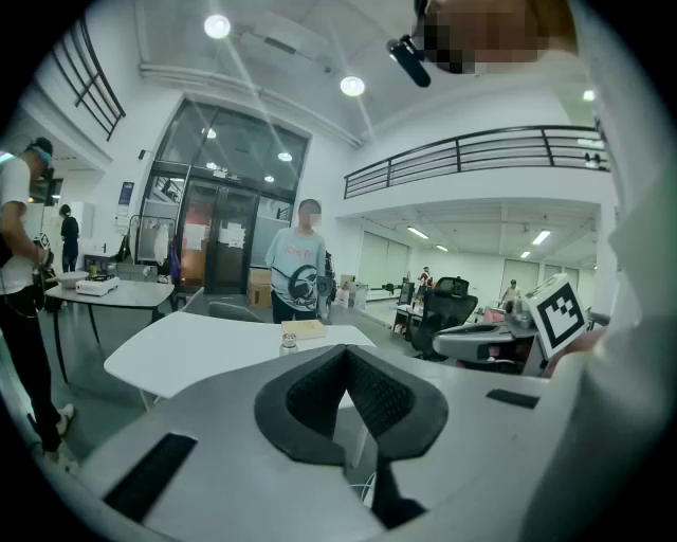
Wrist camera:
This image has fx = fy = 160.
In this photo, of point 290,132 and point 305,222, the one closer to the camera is point 305,222.
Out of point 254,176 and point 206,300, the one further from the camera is point 254,176.
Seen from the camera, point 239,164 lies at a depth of 2.68 m.
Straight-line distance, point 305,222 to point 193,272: 2.97 m.
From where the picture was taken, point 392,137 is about 2.81 m away.
